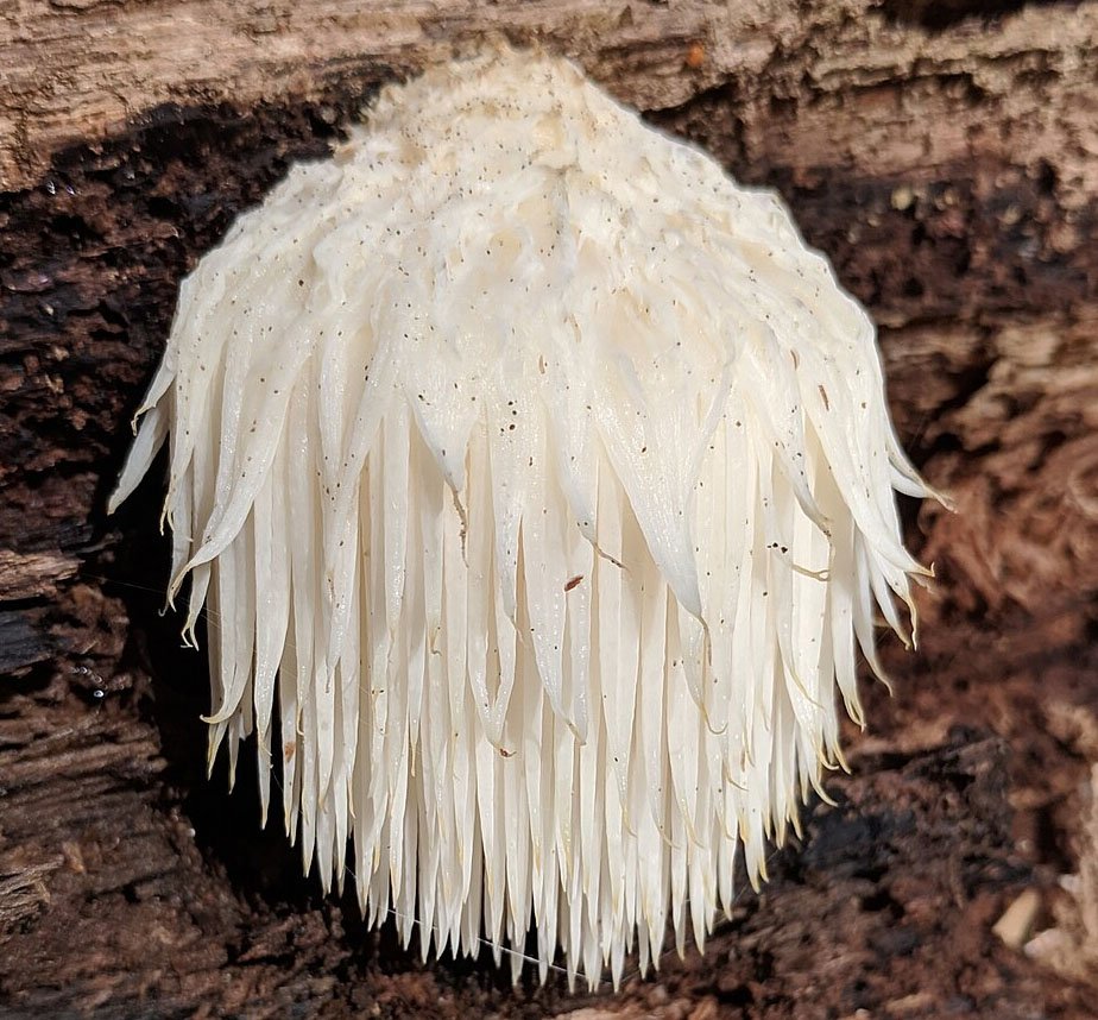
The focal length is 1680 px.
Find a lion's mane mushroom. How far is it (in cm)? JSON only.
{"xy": [525, 509], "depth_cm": 19.9}
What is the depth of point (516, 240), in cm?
20.9
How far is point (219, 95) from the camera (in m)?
0.242
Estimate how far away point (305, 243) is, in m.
0.214
